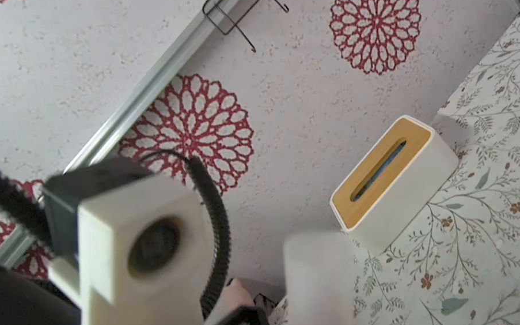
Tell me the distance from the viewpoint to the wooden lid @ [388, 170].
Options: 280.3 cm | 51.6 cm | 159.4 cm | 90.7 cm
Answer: 51.6 cm
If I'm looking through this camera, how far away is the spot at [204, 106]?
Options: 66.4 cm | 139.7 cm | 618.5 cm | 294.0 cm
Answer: 66.4 cm
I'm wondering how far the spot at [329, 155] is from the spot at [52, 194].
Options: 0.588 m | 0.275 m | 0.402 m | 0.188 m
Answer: 0.588 m
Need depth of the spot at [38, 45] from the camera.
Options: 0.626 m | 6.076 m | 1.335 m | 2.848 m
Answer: 0.626 m
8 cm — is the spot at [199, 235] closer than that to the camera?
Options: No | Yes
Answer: No
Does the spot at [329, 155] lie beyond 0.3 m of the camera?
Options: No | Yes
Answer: Yes
